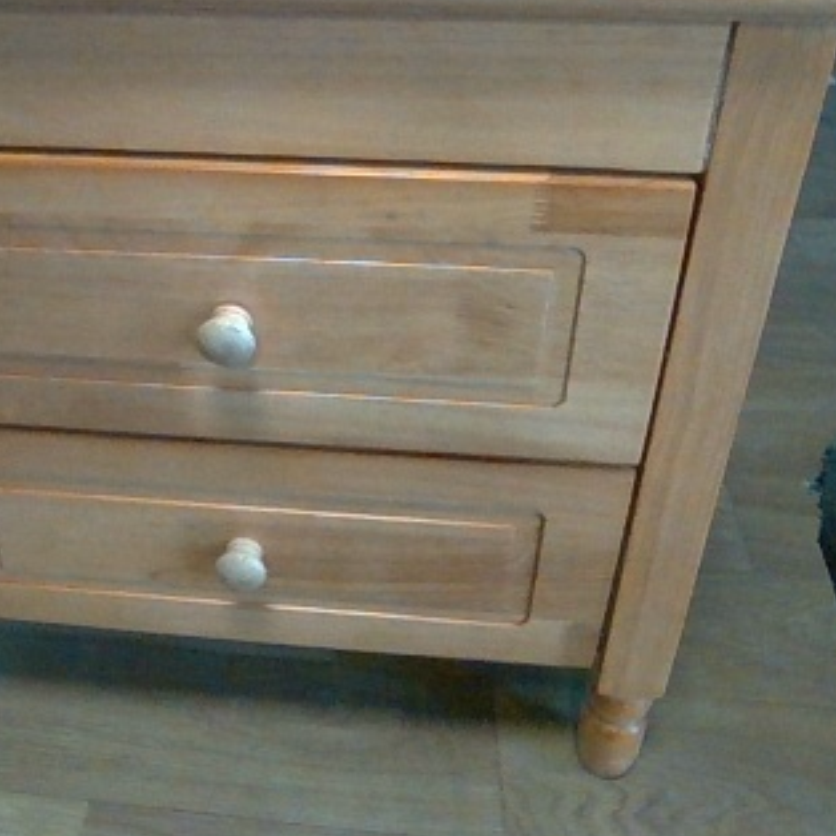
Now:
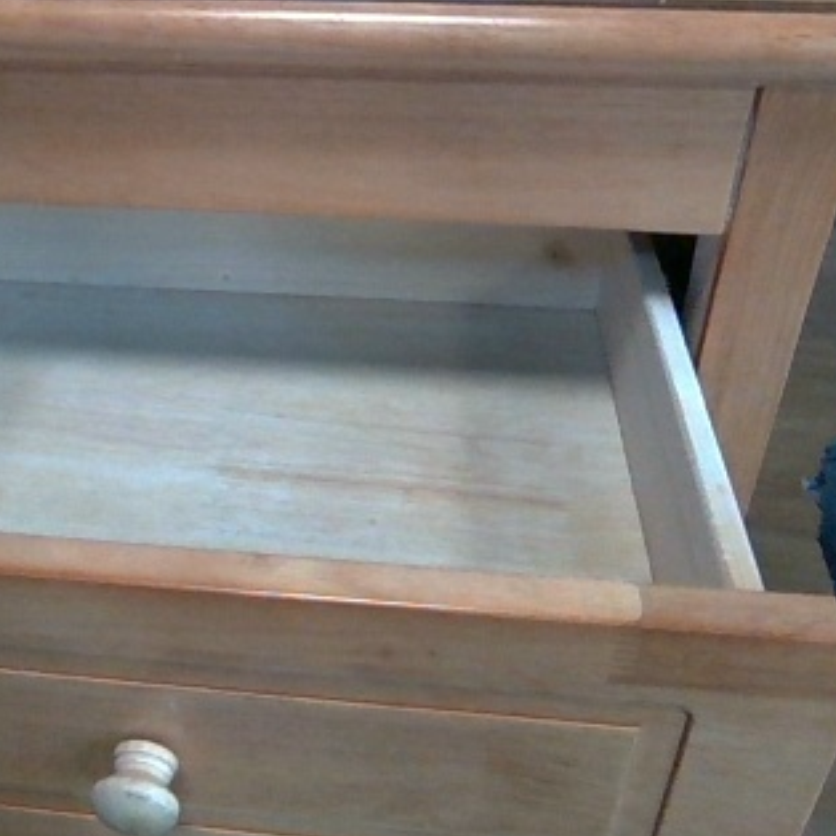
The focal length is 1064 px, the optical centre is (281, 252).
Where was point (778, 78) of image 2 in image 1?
[752, 12]
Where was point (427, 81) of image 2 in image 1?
[413, 18]
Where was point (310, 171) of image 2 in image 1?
[300, 110]
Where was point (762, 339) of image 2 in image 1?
[741, 277]
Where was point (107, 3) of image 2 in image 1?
out of view
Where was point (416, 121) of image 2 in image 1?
[403, 58]
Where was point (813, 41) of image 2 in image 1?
out of view
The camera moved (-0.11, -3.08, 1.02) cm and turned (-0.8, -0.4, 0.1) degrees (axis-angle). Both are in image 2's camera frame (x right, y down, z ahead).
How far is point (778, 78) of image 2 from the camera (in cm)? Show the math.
Match in image 1: (752, 12)
Lens distortion: small
Corrected for the turn = (752, 12) rotated by (0.8, 0.4, -0.1) degrees = (762, -5)
Parallax in y = -5 - 78 = -83 px
Pixels from centre = -5 - 252 = -257 px
Depth = (focal length × move down - pixels from centre × move ahead) / parallax = (1064 × (-3.08) - (-257) × 1.02) / (-83) = (-3277.12 - (-262.14)) / (-83) = -3014.98 / (-83) = 36.3 cm
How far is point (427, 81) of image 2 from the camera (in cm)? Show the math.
Match in image 1: (413, 18)
Lens distortion: small
Corrected for the turn = (413, 18) rotated by (0.8, 0.4, -0.1) degrees = (421, 2)
Parallax in y = 2 - 81 = -79 px
Pixels from centre = 2 - 252 = -250 px
Depth = (focal length × move down - pixels from centre × move ahead) / parallax = (1064 × (-3.08) - (-250) × 1.02) / (-79) = (-3277.12 - (-255)) / (-79) = -3022.12 / (-79) = 38.3 cm
